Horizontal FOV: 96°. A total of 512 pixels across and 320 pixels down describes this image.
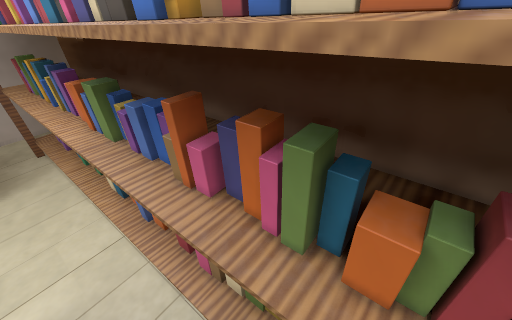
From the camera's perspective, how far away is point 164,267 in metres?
1.317

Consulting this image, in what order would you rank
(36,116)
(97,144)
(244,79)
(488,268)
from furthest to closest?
1. (36,116)
2. (97,144)
3. (244,79)
4. (488,268)

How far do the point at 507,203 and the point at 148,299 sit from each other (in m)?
1.636

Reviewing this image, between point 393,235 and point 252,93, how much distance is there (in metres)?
0.961

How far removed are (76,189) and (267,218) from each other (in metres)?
2.422

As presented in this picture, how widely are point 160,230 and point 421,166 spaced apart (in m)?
1.503

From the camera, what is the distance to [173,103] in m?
0.739

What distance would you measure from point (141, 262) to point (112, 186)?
0.699 m

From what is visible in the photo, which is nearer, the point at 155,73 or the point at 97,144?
the point at 97,144

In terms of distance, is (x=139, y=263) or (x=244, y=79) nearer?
(x=244, y=79)

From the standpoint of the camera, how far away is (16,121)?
2596 mm

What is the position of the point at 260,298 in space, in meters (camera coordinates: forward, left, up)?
(0.567, -0.011, -0.342)

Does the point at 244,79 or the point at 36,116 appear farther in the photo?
the point at 36,116

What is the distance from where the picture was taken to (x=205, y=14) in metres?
0.556

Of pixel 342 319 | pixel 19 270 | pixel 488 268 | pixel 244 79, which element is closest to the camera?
pixel 488 268

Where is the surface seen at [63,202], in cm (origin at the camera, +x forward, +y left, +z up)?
(213.3, 178.6, -39.4)

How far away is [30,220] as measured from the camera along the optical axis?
195.8cm

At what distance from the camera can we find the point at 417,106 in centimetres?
78.4

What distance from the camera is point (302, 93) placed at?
103.3cm

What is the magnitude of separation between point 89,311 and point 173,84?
4.901 ft

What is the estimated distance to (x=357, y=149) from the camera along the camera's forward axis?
99.0 cm

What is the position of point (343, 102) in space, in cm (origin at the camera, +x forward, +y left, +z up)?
(93.6, -35.6, 23.4)

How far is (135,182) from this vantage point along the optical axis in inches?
38.47
